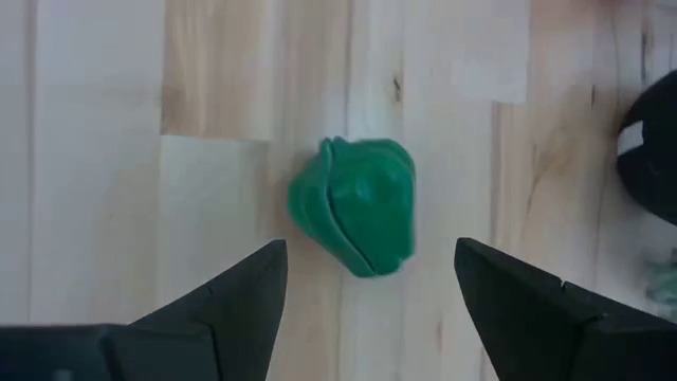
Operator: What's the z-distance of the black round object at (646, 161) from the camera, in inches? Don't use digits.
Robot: Seven inches.
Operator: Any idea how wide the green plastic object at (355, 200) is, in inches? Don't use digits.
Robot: Two inches.
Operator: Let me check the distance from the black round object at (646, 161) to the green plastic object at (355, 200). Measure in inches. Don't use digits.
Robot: Six inches.
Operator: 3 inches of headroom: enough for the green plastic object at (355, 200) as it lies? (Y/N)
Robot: Y.
